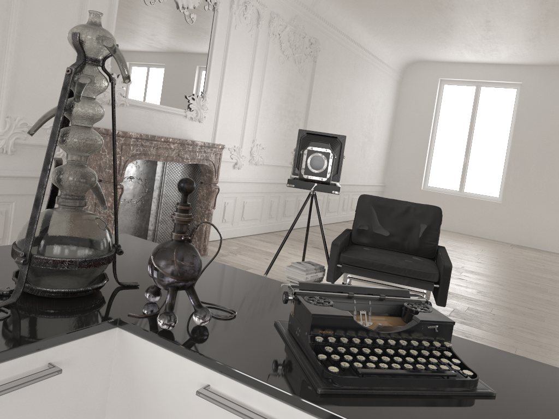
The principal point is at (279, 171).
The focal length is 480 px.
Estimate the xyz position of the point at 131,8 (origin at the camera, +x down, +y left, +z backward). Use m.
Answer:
(-1.53, 1.39, -4.54)

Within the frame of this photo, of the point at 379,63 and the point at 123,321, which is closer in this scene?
the point at 123,321

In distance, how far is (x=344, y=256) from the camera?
3.99 meters

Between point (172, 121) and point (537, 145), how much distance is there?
325 inches

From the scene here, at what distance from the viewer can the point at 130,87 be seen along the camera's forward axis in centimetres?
466

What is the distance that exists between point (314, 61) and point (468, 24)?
2.73m

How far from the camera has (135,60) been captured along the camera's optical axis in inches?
184

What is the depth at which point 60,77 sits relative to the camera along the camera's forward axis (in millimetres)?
4023

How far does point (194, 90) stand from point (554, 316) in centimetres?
450

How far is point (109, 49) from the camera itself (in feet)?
3.49

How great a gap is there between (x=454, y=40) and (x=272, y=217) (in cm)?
506

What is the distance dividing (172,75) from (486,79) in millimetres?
8070

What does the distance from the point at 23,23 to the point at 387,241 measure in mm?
3590

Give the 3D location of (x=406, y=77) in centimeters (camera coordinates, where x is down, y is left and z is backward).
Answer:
(-224, -307, -1161)

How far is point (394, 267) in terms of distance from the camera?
3869 millimetres

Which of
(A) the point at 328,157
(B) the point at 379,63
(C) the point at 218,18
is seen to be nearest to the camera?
(A) the point at 328,157

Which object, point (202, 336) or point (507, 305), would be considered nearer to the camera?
point (202, 336)

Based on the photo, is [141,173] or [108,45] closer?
[108,45]

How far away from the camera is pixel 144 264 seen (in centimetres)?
145

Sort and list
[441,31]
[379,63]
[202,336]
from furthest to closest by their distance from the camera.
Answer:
[379,63], [441,31], [202,336]

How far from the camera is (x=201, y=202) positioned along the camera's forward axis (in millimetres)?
5280

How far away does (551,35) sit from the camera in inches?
318

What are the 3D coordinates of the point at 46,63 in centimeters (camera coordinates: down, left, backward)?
(-87, 188, -389)
